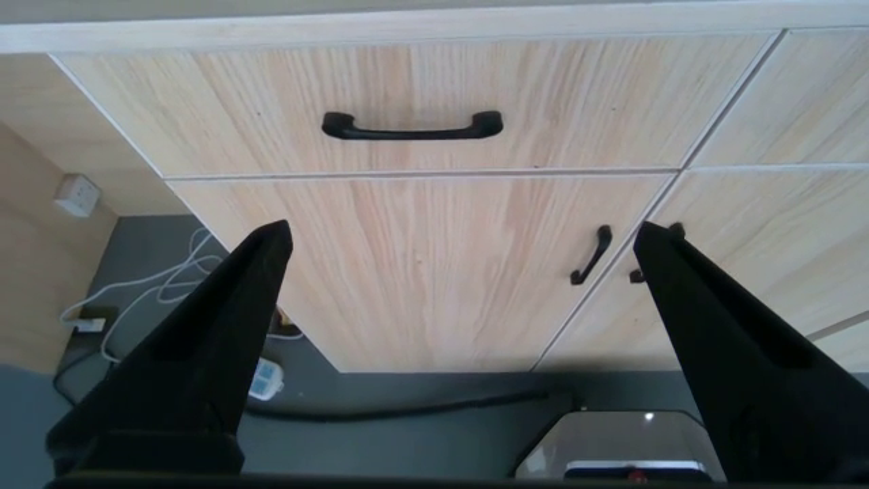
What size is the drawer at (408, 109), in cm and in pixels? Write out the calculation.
Real size ≈ 43.1 cm
Edge pixels: (113, 119), (726, 99)
Size in the image = √((726 - 113)² + (119 - 99)²) = 613 px
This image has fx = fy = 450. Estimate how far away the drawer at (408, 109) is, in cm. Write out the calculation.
Distance from the camera = focal length · real size / size in the image = 450 · 43.1 / 613 = 31.6 cm
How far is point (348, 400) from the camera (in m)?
1.006
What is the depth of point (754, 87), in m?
0.305
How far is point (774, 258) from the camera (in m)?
0.534
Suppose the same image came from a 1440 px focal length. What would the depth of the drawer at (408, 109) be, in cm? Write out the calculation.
Distance from the camera = focal length · real size / size in the image = 1440 · 43.1 / 613 = 101.2 cm
